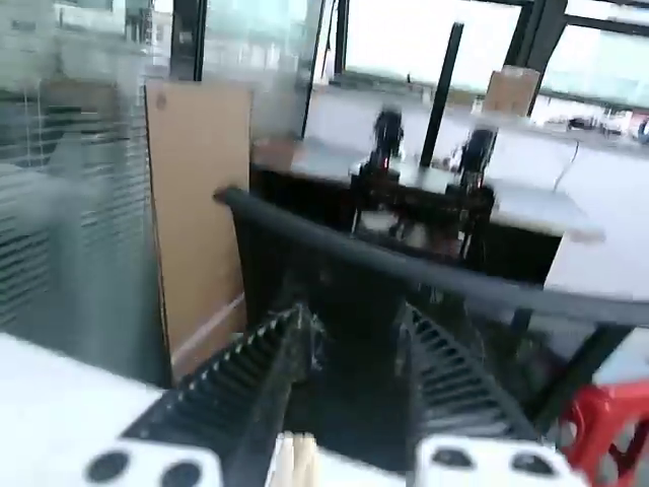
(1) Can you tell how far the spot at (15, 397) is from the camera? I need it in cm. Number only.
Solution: 43.4
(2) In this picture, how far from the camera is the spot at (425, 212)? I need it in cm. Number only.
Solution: 136.7
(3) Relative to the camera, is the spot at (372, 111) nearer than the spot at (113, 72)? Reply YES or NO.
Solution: NO.
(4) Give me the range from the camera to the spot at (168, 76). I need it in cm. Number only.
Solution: 119.3
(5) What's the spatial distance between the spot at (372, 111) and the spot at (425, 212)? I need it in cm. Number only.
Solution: 84.1
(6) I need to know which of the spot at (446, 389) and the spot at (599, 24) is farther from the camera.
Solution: spot at (599, 24)
